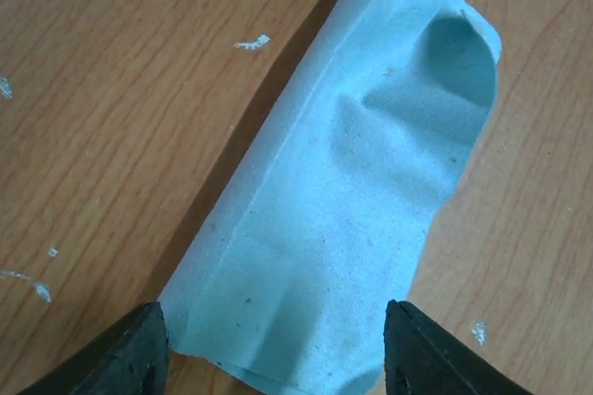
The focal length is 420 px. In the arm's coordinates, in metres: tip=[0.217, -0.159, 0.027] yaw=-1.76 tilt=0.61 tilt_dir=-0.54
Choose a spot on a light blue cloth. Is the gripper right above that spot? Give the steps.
Light blue cloth: at (278, 292)
Going straight down, the gripper lands at: (260, 315)
Error right in the image ≈ 0.006 m
Error up in the image ≈ 0.005 m
Image right, in the arm's axes = (cos(yaw), sin(yaw)) = (cos(-1.76), sin(-1.76)) = (-0.188, -0.982)
Image up, in the arm's axes = (-sin(yaw), cos(yaw)) = (0.982, -0.188)
Move = error right × image right + error up × image up = 0.006 × (-0.188, -0.982) + 0.005 × (0.982, -0.188) = (0.004, -0.007) m
New position = tip + move = (0.217, -0.159) + (0.004, -0.007) = (0.221, -0.166) m
Distance to move = √(0.004² + (-0.007)²) = 0.008 m
Lined up (within 0.02 m)? 0.008 < 0.02, so yes
